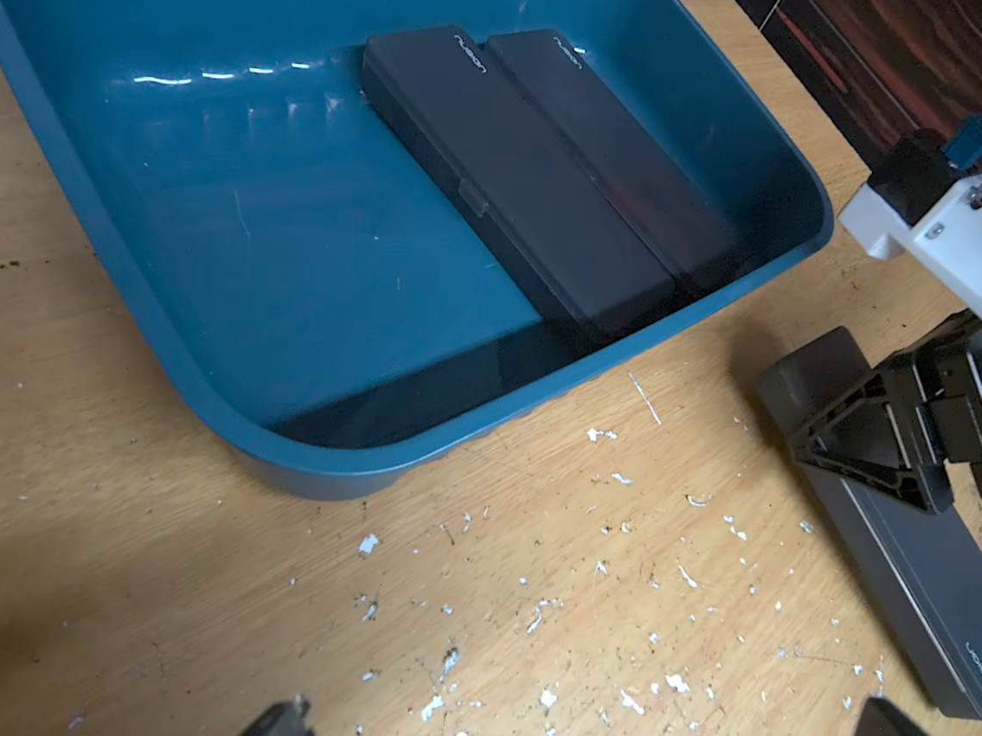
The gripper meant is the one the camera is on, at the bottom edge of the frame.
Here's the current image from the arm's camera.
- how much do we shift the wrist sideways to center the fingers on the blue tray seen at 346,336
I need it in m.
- 0.097 meters left.
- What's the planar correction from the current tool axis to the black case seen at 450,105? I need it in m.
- 0.060 meters left; 0.080 meters up.
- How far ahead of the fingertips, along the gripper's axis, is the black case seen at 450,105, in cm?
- 27.8 centimeters.
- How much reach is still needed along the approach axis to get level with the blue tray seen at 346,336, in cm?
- 18.2 centimeters.
